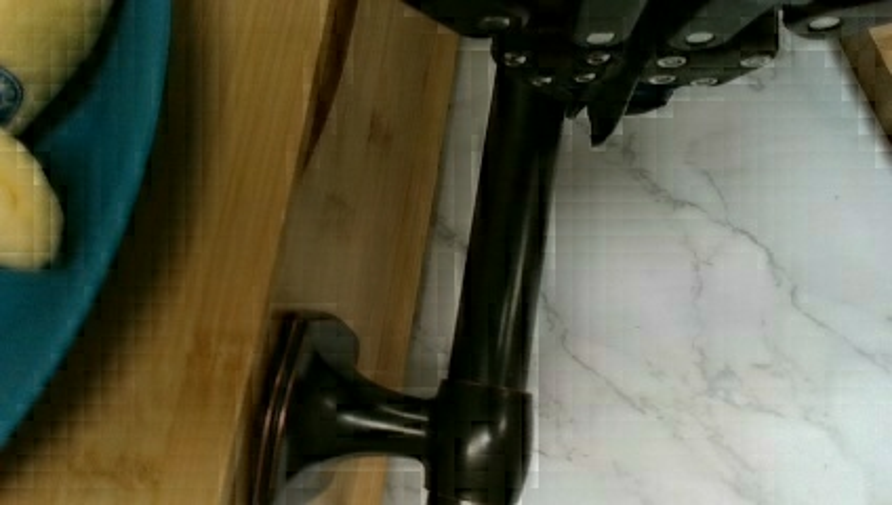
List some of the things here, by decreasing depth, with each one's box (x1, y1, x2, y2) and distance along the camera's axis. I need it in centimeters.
blue plate: [0, 0, 170, 448]; 13.5 cm
yellow fruit: [0, 0, 114, 135]; 13.0 cm
yellow fruit: [0, 133, 63, 269]; 11.7 cm

